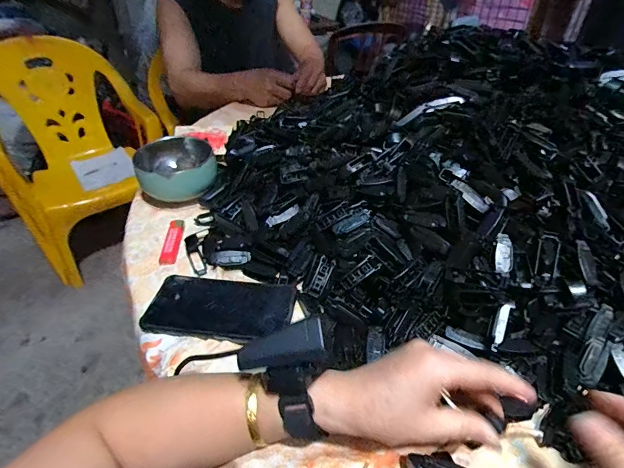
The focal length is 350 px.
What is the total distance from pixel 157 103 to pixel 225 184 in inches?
43.54

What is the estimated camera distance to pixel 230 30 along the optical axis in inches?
42.96

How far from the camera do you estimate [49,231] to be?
121.3 cm

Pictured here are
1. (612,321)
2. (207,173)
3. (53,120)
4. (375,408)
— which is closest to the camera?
(375,408)

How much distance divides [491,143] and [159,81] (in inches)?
52.58

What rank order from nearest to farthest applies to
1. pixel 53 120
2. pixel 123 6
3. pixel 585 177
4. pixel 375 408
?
pixel 375 408 → pixel 585 177 → pixel 53 120 → pixel 123 6

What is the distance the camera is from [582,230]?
1.251 feet

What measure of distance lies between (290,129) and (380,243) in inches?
9.69

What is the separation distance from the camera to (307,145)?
526 mm

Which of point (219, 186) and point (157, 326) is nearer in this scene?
point (157, 326)

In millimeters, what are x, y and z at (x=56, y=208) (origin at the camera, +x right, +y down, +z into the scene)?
(-921, -92, 1259)

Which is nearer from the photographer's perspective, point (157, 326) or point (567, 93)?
point (157, 326)

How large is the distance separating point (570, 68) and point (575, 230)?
21.9cm

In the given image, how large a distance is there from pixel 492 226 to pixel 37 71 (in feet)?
5.49

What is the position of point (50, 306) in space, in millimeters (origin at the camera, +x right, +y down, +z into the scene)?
(-983, 272, 1316)

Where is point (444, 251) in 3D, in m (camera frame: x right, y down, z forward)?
(0.145, 0.019, 0.382)

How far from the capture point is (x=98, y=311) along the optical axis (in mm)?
1381

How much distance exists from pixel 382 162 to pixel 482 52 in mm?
218

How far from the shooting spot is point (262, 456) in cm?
29.9

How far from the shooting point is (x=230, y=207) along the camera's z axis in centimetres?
49.9

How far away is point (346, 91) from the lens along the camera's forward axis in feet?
1.85

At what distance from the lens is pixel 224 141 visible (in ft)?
2.17

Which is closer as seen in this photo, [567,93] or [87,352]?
[567,93]
